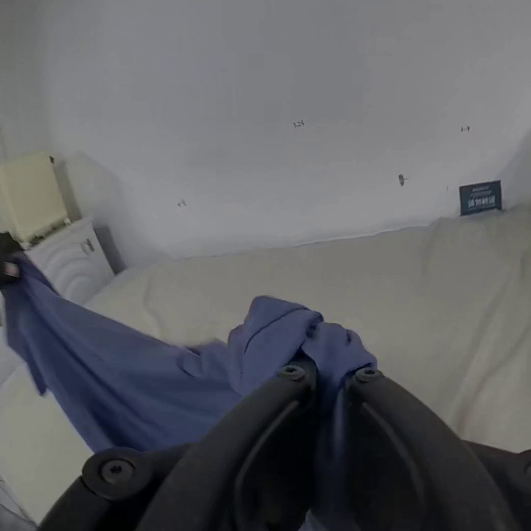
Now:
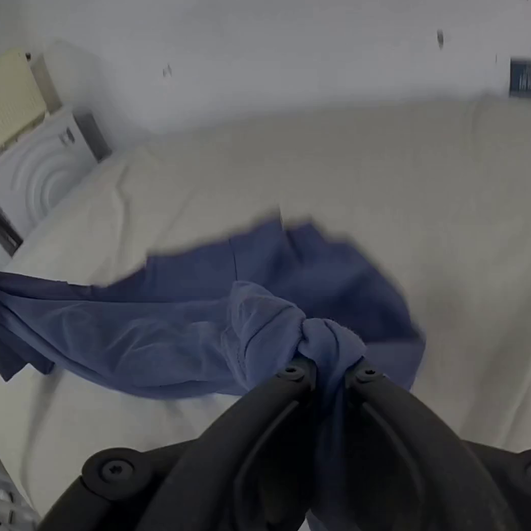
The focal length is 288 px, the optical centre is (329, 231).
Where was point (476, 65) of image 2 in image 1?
[431, 197]
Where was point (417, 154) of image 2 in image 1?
[380, 292]
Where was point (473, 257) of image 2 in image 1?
[411, 361]
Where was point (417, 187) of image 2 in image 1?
[379, 317]
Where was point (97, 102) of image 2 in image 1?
[114, 219]
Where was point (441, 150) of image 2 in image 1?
[397, 286]
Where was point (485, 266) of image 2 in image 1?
[417, 365]
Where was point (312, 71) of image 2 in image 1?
[302, 212]
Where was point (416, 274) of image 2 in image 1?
hidden
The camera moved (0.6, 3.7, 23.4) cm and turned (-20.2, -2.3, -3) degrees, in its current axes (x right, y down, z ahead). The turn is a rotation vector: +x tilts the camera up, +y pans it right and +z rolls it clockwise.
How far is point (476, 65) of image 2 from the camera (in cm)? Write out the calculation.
Same point in image 1: (431, 197)
Lens distortion: too large to triangulate
Estimated depth ≈ 71.9 cm
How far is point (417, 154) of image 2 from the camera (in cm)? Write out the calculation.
Same point in image 1: (380, 292)
Lens distortion: too large to triangulate
Estimated depth ≈ 44.8 cm
